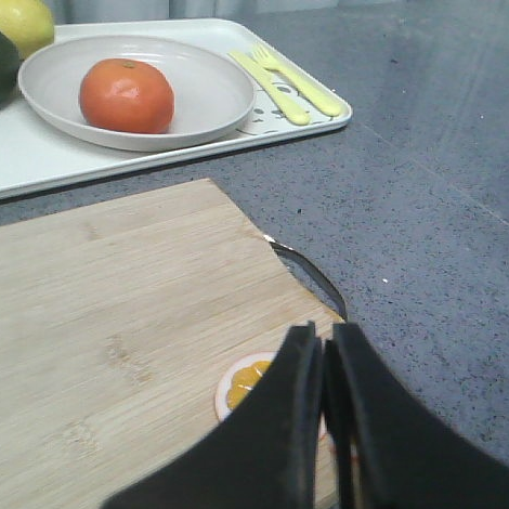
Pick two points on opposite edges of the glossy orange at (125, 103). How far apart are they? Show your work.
Real span ≈ 5.9 cm
Edge pixels: (122, 131), (132, 59)
Apparent span = √((132 − 122)² + (131 − 59)²) = 73 px
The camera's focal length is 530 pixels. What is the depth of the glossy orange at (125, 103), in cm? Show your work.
Depth = focal length × real span ÷ apparent span = 530 × 5.9 ÷ 73 = 42.8 cm
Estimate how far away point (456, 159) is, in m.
0.531
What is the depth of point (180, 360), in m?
0.277
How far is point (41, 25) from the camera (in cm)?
48.8
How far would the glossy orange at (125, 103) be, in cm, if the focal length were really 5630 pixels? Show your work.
Depth = focal length × real span ÷ apparent span = 5630 × 5.9 ÷ 73 = 455.0 cm
